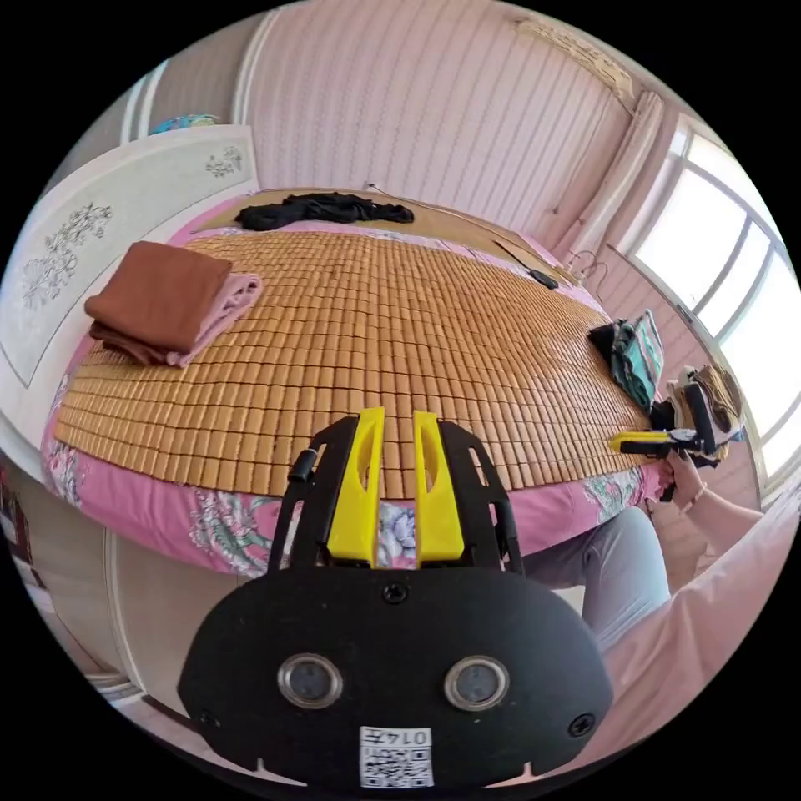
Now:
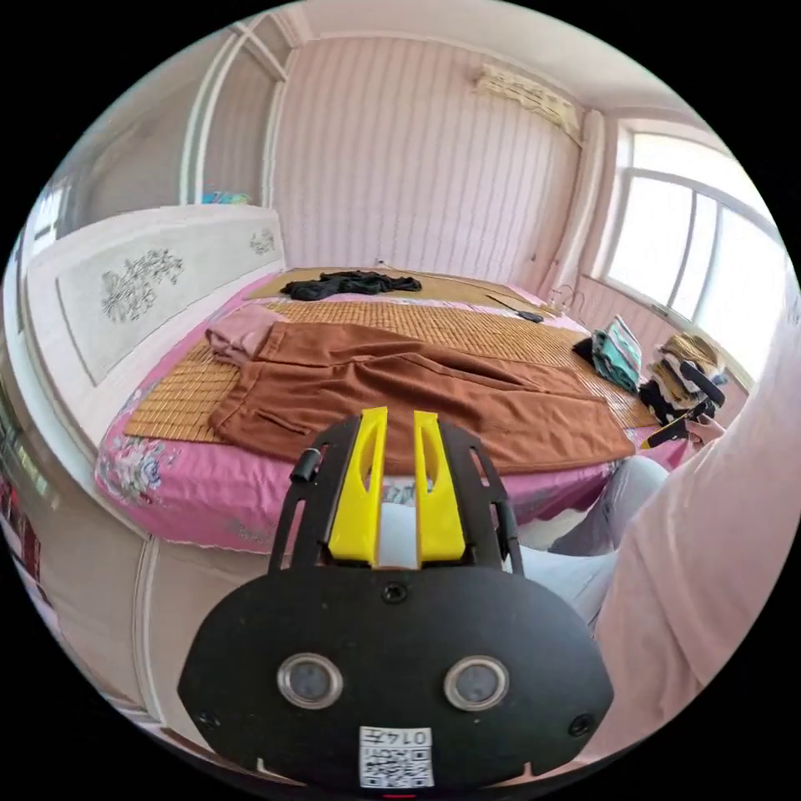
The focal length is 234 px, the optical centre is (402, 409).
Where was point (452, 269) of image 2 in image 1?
[458, 202]
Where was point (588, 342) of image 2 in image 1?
[608, 332]
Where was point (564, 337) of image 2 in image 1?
[580, 315]
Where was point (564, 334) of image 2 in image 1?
[580, 311]
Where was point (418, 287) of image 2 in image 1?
[409, 218]
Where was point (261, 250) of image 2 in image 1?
[223, 172]
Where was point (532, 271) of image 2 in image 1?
[552, 224]
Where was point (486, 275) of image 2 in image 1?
[497, 217]
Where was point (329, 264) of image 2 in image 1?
[307, 183]
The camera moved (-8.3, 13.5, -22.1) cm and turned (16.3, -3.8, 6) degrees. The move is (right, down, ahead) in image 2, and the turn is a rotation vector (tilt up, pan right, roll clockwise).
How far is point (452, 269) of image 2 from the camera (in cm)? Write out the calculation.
Same point in image 1: (458, 202)
Lens distortion: too large to triangulate
Depth ≈ 205.7 cm
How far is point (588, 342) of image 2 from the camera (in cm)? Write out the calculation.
Same point in image 1: (608, 332)
Lens distortion: too large to triangulate
Depth ≈ 92.8 cm
